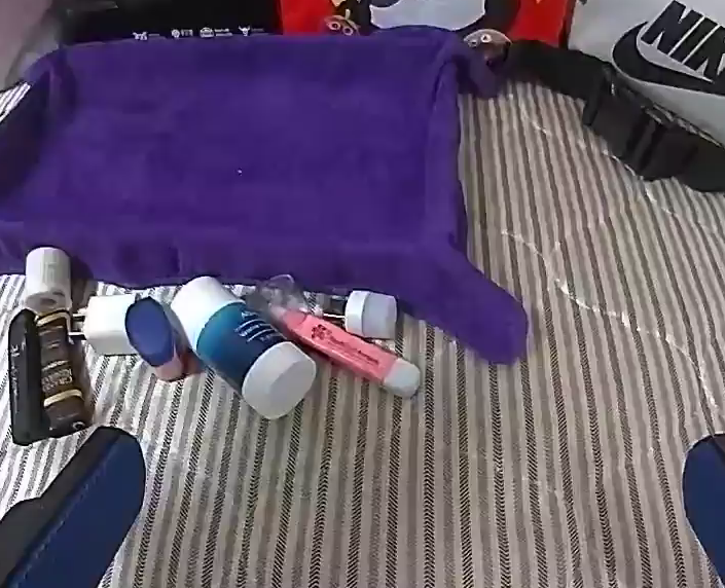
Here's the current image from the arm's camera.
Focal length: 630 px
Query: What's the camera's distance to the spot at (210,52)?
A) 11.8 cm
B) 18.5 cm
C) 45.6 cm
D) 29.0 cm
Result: C) 45.6 cm
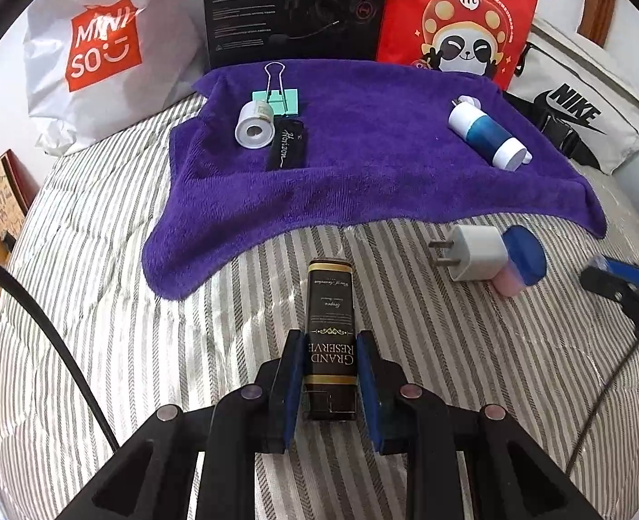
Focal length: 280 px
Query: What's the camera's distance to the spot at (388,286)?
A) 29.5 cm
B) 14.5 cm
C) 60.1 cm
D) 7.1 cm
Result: B) 14.5 cm
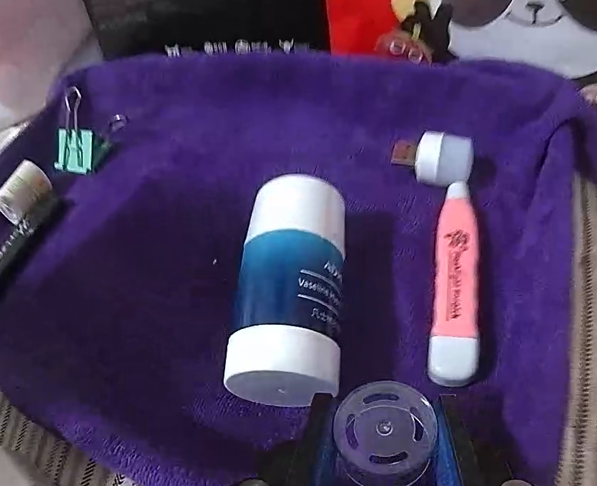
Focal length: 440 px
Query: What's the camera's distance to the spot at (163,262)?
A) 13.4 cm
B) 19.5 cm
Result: B) 19.5 cm
